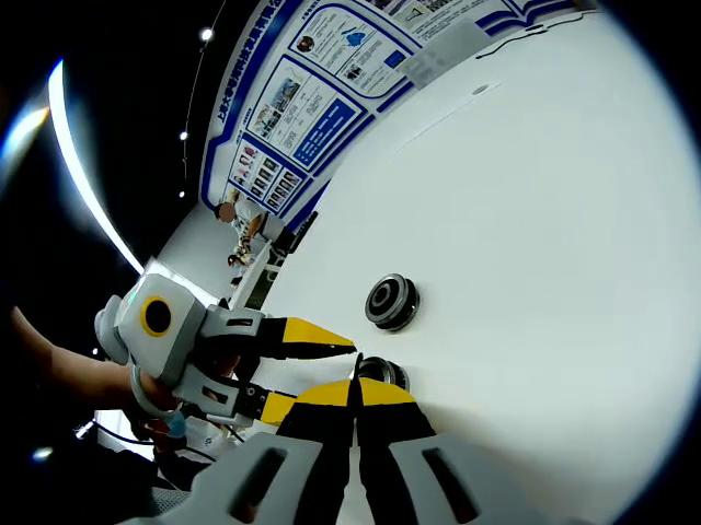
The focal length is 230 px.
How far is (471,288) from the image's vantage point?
13.4cm

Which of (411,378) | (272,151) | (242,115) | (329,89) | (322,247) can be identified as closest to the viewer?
(411,378)

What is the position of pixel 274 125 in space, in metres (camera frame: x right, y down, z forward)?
(-0.940, -1.695, 2.203)

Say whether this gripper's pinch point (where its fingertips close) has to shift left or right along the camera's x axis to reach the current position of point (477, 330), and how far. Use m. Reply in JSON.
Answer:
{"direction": "right", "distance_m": 0.064}

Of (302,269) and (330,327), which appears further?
(302,269)

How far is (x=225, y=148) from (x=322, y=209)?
122.14 inches

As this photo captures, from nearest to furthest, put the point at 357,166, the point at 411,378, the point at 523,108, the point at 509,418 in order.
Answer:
the point at 509,418, the point at 411,378, the point at 523,108, the point at 357,166

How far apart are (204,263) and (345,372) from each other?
4778mm

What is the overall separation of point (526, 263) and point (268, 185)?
3.552 m

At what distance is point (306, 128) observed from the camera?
217.6 cm

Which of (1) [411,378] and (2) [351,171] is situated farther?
(2) [351,171]

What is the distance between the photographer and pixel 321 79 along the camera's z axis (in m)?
1.625

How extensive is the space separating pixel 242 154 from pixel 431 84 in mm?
2930

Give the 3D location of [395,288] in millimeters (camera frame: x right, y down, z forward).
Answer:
(30, 13, 165)

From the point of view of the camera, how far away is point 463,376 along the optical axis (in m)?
0.105

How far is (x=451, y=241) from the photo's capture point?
0.171 metres

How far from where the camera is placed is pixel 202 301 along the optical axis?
3.758 m

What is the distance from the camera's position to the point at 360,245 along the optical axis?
0.305 metres

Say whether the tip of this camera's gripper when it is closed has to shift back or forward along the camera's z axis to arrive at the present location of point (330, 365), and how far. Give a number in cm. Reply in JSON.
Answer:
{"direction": "forward", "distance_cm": 8.2}

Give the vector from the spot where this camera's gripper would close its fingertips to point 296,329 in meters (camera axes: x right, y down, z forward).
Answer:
(-0.042, -0.023, 0.019)

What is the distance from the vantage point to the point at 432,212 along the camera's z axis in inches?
8.40

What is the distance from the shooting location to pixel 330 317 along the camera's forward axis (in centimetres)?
26.1

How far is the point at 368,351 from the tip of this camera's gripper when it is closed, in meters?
0.053

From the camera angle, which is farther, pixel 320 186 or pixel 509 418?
pixel 320 186

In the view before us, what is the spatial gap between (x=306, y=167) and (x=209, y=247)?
2800 mm

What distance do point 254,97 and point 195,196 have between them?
9.856 feet

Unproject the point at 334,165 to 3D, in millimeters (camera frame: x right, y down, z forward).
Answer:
(-242, -1246, 2557)
